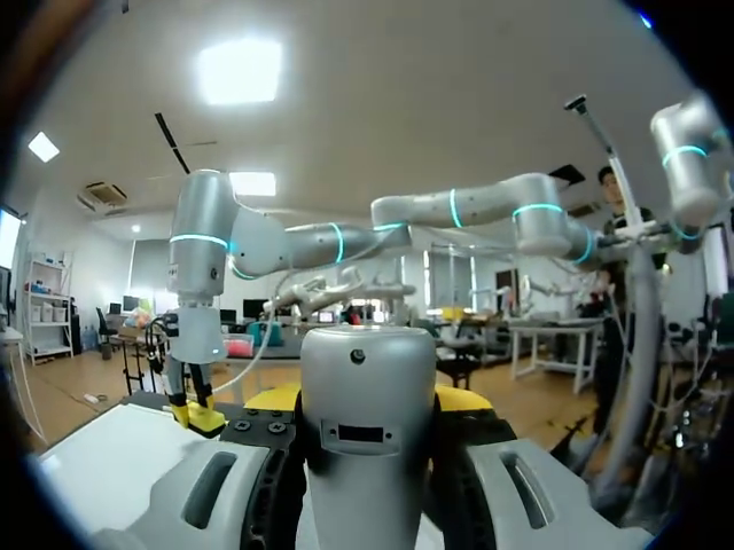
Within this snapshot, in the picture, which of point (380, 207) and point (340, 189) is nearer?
point (380, 207)

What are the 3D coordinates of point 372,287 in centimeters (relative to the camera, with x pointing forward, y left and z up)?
(188.7, 0.3, -2.6)

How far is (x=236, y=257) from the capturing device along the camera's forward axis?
1.089 feet

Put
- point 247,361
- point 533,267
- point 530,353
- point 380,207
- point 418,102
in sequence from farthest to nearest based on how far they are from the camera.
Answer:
point 533,267 → point 530,353 → point 418,102 → point 247,361 → point 380,207

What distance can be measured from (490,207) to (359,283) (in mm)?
1053

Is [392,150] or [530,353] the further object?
[530,353]

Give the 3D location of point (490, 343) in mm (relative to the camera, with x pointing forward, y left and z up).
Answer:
(4101, -2211, -1119)

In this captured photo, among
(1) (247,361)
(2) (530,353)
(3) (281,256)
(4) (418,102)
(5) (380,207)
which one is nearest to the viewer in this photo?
(3) (281,256)

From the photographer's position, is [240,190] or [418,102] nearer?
[418,102]

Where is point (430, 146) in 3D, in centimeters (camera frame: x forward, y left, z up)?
(223.0, -61.5, 146.1)

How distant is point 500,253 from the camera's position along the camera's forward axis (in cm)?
478.5

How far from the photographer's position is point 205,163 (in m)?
2.089

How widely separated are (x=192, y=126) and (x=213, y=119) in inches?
10.29

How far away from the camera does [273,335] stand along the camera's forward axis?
5.398 ft

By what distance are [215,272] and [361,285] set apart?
1.217 metres

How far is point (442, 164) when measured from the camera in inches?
100.39

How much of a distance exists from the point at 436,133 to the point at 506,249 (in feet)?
11.868

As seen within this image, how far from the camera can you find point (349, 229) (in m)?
0.548

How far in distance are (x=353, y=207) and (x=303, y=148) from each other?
169.9 centimetres

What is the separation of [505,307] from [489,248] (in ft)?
4.467

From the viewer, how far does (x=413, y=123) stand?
6.191 feet

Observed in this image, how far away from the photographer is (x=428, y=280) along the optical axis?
4983 millimetres

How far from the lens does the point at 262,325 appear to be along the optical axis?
1614 millimetres
